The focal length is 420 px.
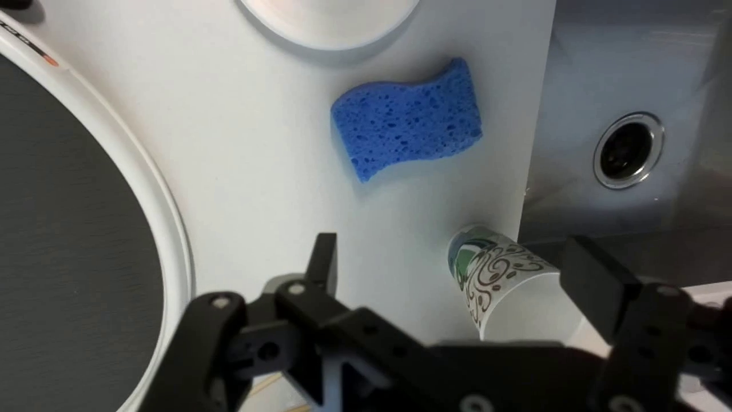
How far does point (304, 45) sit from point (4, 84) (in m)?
0.193

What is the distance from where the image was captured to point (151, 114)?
1.012 feet

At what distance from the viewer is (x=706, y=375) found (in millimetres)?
114

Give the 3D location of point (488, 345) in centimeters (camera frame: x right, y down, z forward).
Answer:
(2.8, 3.2, 9.8)

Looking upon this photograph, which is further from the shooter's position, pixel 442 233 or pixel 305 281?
pixel 442 233

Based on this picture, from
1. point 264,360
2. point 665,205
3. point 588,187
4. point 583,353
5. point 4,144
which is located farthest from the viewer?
point 665,205

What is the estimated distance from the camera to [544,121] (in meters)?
0.581

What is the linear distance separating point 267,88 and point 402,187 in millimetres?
140

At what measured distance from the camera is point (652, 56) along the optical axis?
0.574 m

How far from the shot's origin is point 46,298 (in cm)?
32.6

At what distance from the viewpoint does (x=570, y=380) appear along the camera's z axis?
85 millimetres

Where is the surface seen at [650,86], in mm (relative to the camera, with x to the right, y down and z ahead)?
(397, -171, 592)

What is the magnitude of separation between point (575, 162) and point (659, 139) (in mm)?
138

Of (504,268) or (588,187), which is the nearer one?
(504,268)

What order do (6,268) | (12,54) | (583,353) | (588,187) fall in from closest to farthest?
(583,353) → (12,54) → (6,268) → (588,187)

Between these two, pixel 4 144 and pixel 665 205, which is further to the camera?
pixel 665 205

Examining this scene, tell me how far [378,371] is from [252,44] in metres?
0.284

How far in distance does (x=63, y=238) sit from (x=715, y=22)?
0.795 meters

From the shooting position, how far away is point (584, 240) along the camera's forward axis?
0.152 metres

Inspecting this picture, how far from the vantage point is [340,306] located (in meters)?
0.107

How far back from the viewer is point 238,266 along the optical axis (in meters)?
0.371

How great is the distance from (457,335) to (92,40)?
0.416 meters

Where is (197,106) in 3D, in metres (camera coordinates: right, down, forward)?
(-0.128, -0.076, 0.313)
